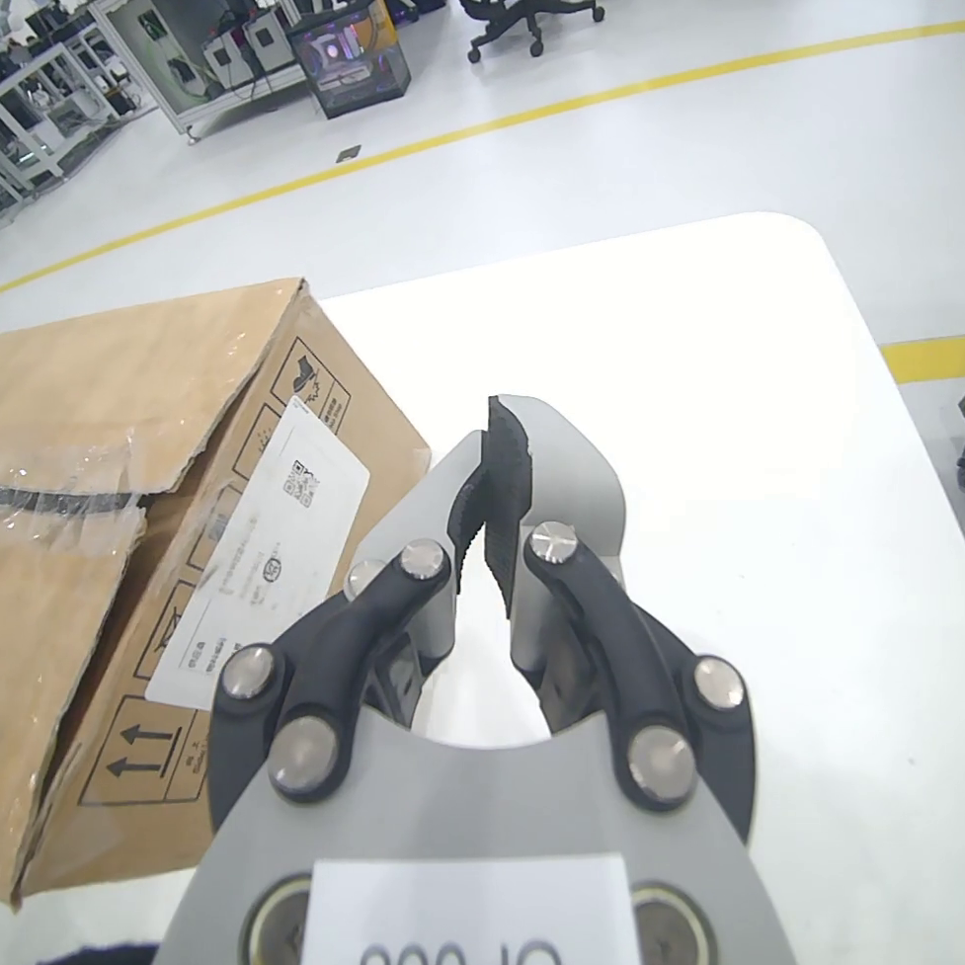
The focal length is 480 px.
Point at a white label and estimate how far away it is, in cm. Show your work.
Pixel: (245, 565)
Endpoints: (202, 710), (337, 438)
Size in the image = √((337 − 202)² + (710 − 438)²) = 304 px
Real size ≈ 13.1 cm
Distance from the camera = focal length × real size / size in the image = 480 × 13.1 / 304 = 20.7 cm
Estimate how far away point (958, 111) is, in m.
1.230
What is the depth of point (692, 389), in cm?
31.7
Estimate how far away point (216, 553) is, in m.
0.185
